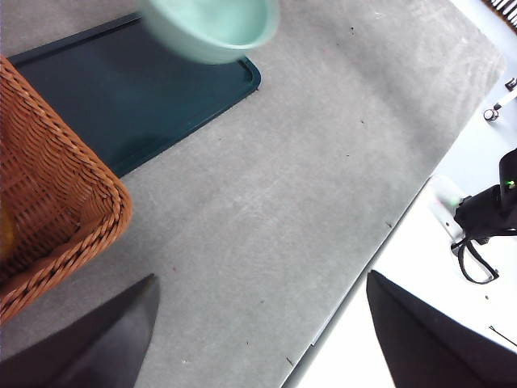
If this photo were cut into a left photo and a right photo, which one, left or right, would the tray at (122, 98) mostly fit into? left
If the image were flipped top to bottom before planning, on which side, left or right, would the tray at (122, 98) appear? left
